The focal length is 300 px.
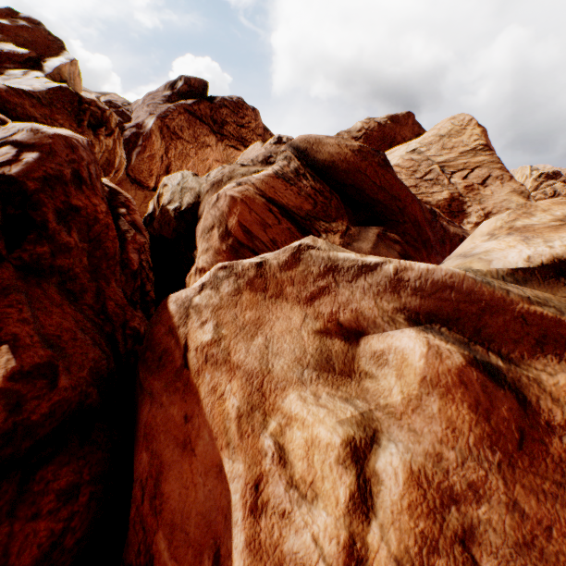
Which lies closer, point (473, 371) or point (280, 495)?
point (473, 371)

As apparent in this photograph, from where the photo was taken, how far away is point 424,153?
39237 mm

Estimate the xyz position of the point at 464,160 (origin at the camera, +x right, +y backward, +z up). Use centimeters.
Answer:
(2248, -3653, 1515)

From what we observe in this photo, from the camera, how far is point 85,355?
5.05 metres

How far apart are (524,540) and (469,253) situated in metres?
3.92

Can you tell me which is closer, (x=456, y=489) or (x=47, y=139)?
(x=456, y=489)

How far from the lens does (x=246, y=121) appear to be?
36.6 m

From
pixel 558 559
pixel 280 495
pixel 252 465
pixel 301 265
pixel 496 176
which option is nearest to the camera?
pixel 558 559

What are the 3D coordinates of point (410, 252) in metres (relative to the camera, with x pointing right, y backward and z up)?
(4.42, -10.24, 1.04)

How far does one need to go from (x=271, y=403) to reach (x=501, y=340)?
10.7 feet

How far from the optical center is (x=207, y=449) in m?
4.61

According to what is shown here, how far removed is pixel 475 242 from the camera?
5.50 meters

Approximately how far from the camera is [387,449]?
3.62 m

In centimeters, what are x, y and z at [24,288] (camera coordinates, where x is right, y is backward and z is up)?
(-412, -476, -8)

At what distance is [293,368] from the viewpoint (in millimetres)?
4837

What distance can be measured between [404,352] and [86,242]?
21.8ft

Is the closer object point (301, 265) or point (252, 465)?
point (252, 465)

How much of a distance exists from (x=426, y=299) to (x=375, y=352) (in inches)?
42.1

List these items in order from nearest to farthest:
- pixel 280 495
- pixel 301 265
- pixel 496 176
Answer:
pixel 280 495 → pixel 301 265 → pixel 496 176

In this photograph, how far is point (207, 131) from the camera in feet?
108

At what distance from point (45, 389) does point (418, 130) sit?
72.5m

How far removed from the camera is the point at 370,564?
3.22 m

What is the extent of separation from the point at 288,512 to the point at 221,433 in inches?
57.2
